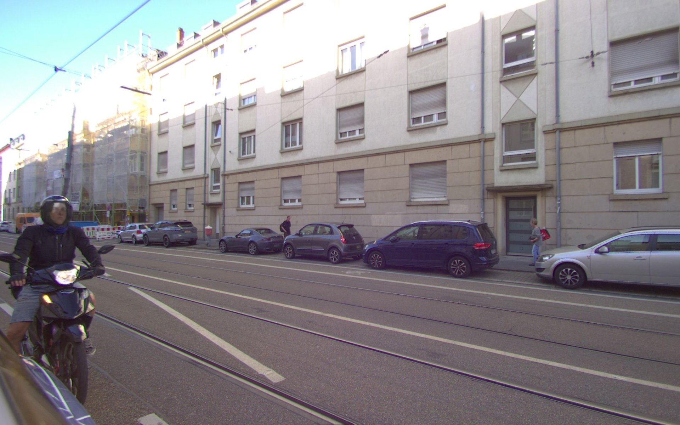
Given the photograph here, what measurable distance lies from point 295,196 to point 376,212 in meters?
5.63

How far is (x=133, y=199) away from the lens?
3021 centimetres

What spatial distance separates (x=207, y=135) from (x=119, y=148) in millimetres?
10788

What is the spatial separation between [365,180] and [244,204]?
9892mm

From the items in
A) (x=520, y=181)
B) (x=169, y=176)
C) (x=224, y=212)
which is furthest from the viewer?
(x=169, y=176)

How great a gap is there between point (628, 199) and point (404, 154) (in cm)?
800

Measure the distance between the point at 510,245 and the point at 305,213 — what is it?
33.7 ft

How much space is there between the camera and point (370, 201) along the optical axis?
1686 cm

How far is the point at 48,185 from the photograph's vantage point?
1744 inches

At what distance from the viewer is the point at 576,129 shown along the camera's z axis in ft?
39.0

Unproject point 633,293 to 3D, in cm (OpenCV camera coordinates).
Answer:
(680, 181, 803)

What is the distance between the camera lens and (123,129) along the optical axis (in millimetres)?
30582

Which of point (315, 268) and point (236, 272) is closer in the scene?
point (236, 272)

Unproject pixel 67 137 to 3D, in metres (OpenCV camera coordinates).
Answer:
(-30.26, -8.06, 40.05)

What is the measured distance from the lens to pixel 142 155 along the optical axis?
31.2m

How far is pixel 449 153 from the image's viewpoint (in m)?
14.6

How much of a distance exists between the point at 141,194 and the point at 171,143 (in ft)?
18.6

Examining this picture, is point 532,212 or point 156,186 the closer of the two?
point 532,212

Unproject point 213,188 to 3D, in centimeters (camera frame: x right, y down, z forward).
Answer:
(-882, -158, 2561)

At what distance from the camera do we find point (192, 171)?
88.6 ft

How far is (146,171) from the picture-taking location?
104 ft

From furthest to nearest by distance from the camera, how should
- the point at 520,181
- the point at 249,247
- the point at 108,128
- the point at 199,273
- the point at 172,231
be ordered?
1. the point at 108,128
2. the point at 172,231
3. the point at 249,247
4. the point at 520,181
5. the point at 199,273

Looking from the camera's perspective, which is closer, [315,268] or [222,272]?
[222,272]
